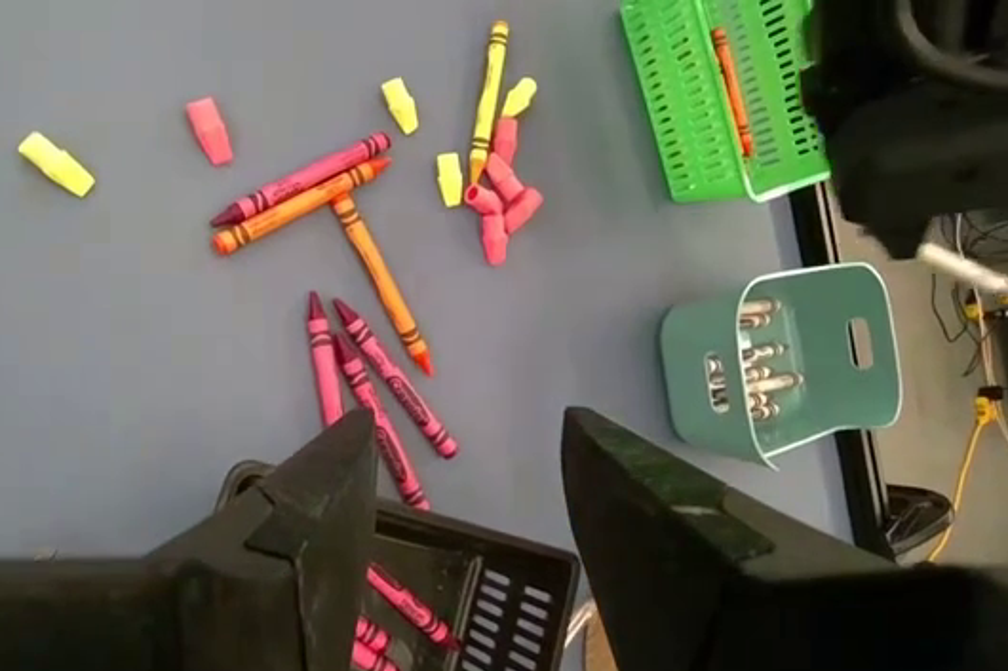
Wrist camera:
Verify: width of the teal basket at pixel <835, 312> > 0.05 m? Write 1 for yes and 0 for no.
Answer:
1
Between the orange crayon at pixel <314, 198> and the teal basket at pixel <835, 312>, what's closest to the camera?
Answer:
The orange crayon
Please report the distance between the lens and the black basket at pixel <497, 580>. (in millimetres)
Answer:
277 mm
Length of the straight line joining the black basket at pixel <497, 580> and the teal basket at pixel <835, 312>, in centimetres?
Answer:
30.1 cm
